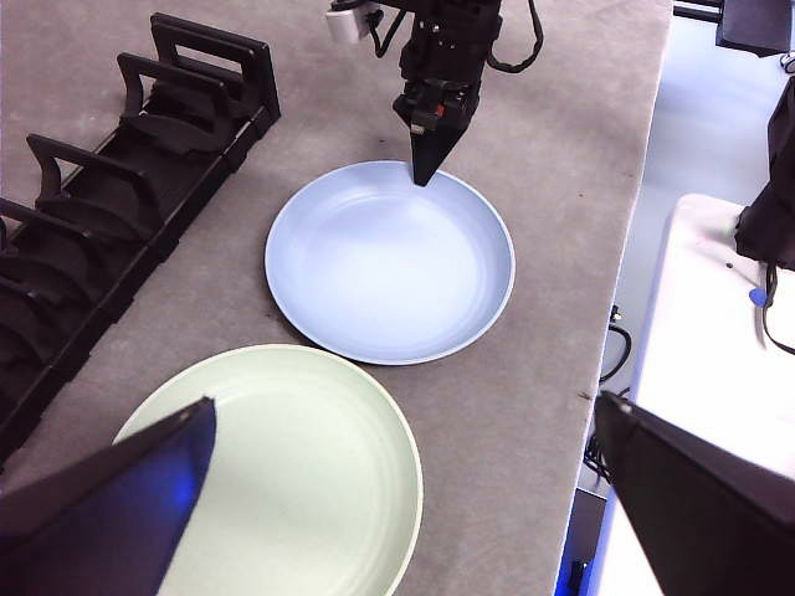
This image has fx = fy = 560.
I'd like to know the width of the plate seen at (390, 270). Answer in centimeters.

19.9 cm

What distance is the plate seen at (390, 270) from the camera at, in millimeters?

471 mm

